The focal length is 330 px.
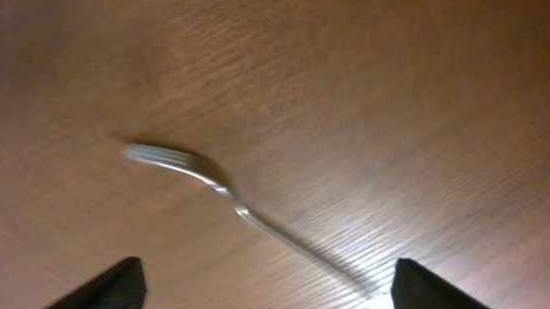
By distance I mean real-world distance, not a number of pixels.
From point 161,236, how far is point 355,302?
0.460 feet

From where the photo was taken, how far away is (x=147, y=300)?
0.197m

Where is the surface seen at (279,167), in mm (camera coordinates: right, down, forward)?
(3, 8, 207)

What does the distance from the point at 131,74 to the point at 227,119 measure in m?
0.060

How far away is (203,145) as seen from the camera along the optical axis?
196 millimetres

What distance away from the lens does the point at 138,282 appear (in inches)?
3.57

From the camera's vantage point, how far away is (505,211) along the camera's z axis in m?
0.247

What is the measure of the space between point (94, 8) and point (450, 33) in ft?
0.735

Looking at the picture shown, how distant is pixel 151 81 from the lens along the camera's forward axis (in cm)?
18.6

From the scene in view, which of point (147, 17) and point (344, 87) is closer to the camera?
point (147, 17)

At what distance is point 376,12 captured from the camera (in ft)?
0.692

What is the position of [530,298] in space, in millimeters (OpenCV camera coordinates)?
(201, 114, 261)

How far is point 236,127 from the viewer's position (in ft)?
0.652

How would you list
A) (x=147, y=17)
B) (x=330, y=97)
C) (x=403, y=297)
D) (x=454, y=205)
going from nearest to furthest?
1. (x=403, y=297)
2. (x=147, y=17)
3. (x=330, y=97)
4. (x=454, y=205)

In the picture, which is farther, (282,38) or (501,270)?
(501,270)

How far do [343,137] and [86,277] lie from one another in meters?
0.179

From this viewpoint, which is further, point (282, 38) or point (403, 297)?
point (282, 38)

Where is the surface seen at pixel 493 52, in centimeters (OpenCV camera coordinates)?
(15.3, -7.2, 23.2)

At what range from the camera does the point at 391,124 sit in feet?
0.723

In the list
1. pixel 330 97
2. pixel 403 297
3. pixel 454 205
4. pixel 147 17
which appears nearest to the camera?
pixel 403 297

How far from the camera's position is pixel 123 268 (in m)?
0.083

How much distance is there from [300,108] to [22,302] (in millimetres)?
199

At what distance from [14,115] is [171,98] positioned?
85 millimetres
